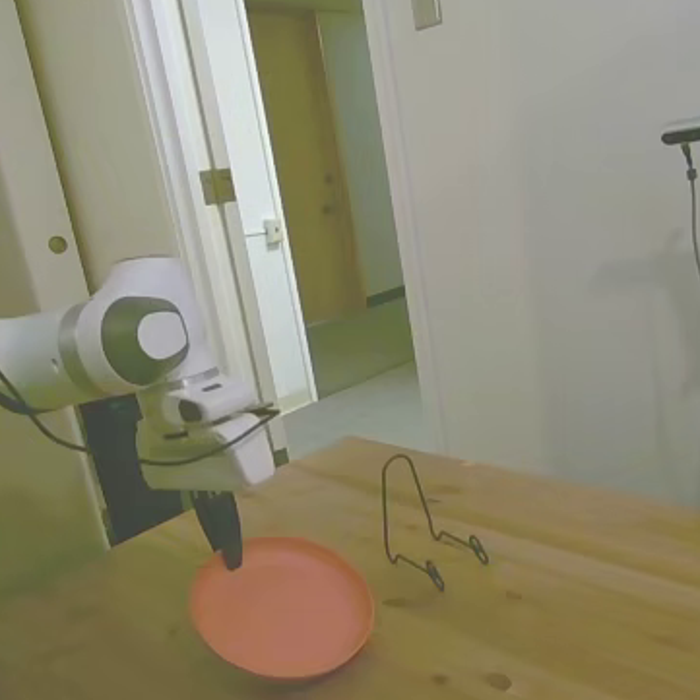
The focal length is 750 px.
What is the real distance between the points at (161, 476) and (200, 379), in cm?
14.4
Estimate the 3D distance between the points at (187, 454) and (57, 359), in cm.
18.1
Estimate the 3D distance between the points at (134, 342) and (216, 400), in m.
0.106
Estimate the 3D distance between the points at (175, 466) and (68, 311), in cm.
21.5
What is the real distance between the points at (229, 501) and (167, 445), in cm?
9.4
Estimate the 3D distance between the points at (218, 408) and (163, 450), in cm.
13.5
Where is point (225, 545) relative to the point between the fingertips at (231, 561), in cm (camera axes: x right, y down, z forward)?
-0.1, -2.2, -1.9
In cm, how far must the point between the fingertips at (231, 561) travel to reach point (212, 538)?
3.5
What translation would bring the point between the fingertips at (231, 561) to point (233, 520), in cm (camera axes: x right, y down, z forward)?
0.6, -4.9, -1.2
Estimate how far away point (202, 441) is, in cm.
79.6
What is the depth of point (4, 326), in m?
0.713
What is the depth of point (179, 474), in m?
0.834
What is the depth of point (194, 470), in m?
0.814
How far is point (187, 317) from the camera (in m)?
0.791
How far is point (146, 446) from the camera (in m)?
0.861
